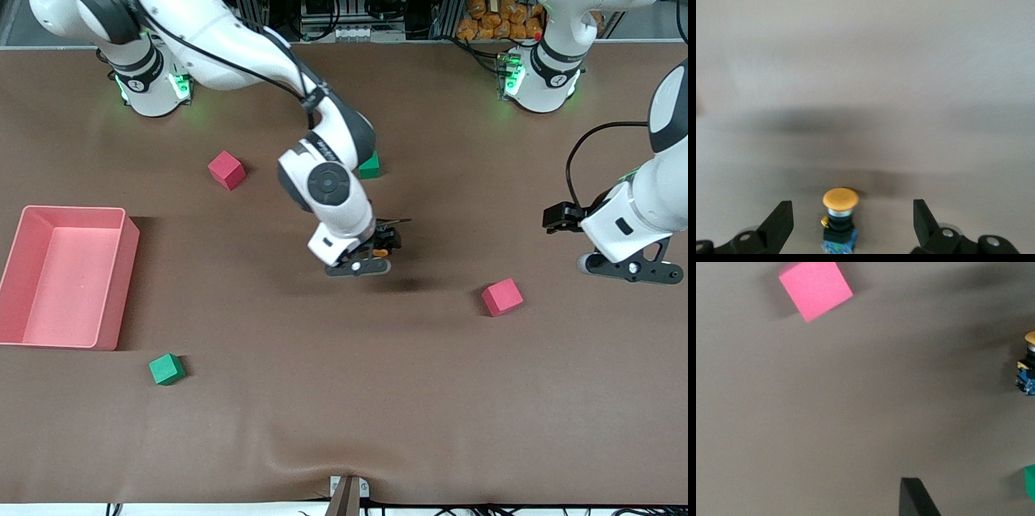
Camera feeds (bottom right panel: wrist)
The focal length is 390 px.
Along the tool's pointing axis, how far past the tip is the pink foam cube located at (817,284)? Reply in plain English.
Projected onto the approach axis, the distance from the fingertips to the pink foam cube located at (817,284) comes to 25.7 centimeters.
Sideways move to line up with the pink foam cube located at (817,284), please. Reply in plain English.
For the fingers to line up with the pink foam cube located at (817,284), the hand should shift 1.7 centimeters to the right.
